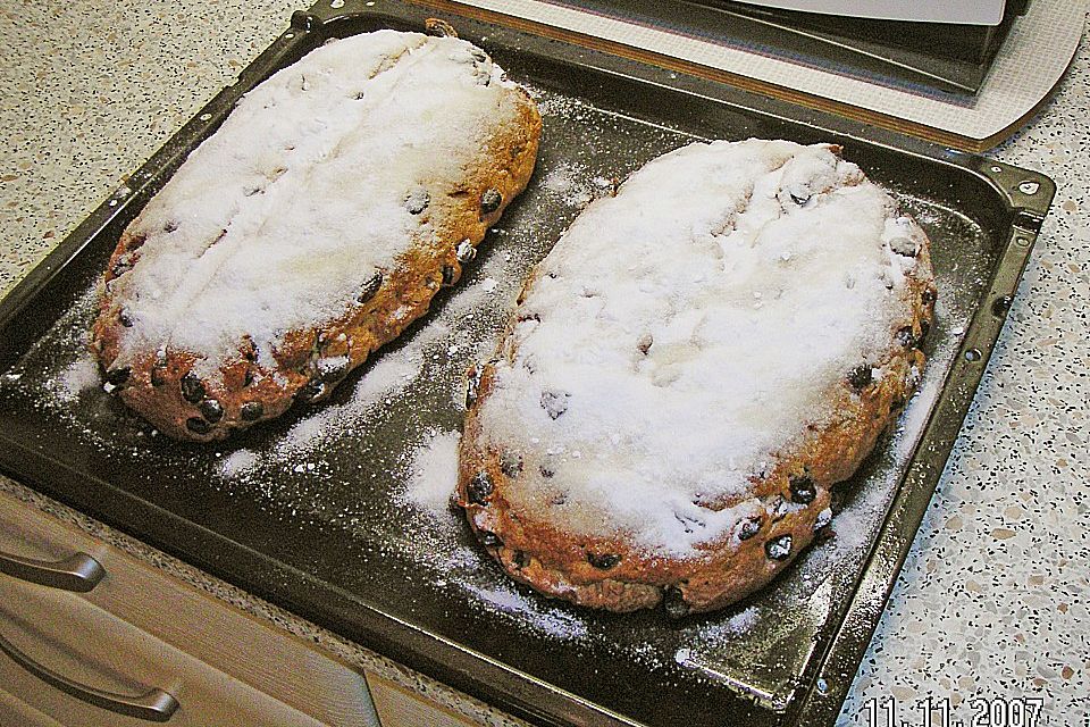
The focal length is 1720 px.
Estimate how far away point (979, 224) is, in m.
1.012
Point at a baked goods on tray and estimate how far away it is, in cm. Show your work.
Position in the image: (694, 378)
Opposite edges: (517, 576), (868, 181)
Size in the image = √((868 - 517)² + (576 - 181)²) = 528 px
True size ≈ 27.0 cm
Depth = focal length · true size / size in the image = 1720 · 27.0 / 528 = 88.0 cm
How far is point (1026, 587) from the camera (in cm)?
85.1
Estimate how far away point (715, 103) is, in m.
1.075
